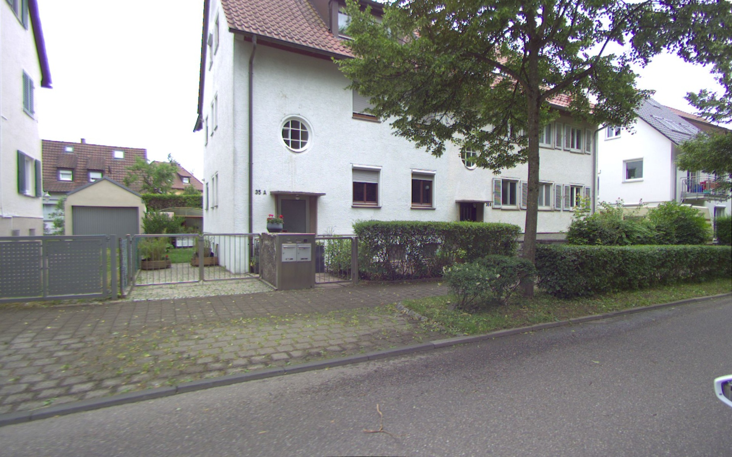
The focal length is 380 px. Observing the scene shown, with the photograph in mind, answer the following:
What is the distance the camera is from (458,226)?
35.9ft

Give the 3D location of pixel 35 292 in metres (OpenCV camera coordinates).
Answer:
(-5.76, 1.02, 6.48)

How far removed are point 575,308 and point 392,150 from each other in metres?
8.15

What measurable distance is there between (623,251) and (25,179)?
64.2 ft

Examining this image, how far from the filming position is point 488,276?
251 inches

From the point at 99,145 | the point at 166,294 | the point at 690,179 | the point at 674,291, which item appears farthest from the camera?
the point at 99,145

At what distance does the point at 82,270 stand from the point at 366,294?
5278mm

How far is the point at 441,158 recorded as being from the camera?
14465 mm

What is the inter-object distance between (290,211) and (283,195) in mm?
521

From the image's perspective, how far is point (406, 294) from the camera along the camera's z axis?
7982mm

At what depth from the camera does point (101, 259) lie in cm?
691

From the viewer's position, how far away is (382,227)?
30.6 ft

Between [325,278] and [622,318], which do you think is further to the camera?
[325,278]

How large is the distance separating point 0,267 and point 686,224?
964 inches

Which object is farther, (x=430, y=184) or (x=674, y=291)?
(x=430, y=184)

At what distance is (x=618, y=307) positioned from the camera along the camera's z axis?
740 cm

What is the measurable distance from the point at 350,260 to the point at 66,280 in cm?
559

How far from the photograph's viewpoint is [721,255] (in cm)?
1204

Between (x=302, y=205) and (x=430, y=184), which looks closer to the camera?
(x=302, y=205)

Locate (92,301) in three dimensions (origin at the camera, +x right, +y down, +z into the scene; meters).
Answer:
(-4.89, 1.18, 6.63)

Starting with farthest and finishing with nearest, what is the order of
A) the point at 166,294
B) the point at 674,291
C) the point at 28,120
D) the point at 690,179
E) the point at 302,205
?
the point at 690,179
the point at 28,120
the point at 302,205
the point at 674,291
the point at 166,294

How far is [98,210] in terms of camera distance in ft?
64.8

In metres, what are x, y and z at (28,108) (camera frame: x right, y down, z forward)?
(-12.74, -4.40, 14.03)
